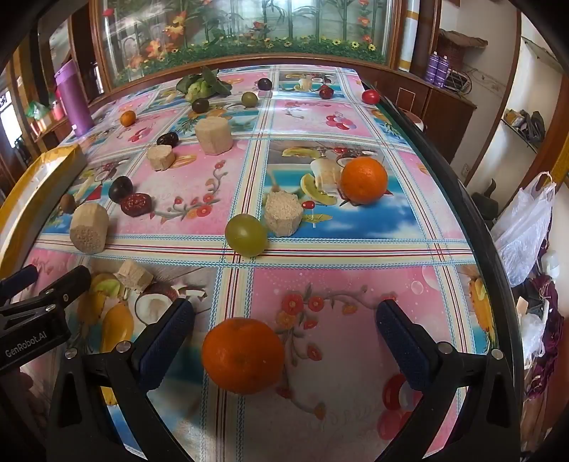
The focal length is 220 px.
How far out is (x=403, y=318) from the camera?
0.273 feet

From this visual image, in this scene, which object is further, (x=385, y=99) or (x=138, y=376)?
(x=385, y=99)

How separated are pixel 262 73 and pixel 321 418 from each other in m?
0.53

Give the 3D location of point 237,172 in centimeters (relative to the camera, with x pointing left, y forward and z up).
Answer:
(3.9, 18.3, 5.6)

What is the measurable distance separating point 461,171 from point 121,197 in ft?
5.54

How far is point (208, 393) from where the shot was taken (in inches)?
3.30

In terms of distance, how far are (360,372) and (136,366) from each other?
101 millimetres

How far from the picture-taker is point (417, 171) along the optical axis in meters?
0.19

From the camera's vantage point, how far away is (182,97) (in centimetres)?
35.3

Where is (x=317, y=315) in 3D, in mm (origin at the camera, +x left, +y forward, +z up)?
(-19, 111, -42)

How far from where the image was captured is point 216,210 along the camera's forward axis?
0.513ft

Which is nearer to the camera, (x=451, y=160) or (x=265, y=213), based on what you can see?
(x=265, y=213)

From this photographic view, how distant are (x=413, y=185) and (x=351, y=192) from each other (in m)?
0.08

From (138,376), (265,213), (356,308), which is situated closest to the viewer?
(138,376)

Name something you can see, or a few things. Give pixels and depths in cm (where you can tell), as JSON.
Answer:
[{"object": "pale chunk", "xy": [283, 212], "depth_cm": 13.3}, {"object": "orange", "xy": [242, 355], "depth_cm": 7.4}, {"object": "green grape", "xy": [246, 235], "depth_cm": 12.1}, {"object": "plastic bag", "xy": [523, 227]}]

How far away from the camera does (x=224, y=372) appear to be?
0.07 m

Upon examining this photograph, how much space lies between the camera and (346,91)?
0.34 metres

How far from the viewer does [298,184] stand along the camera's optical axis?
0.566 ft
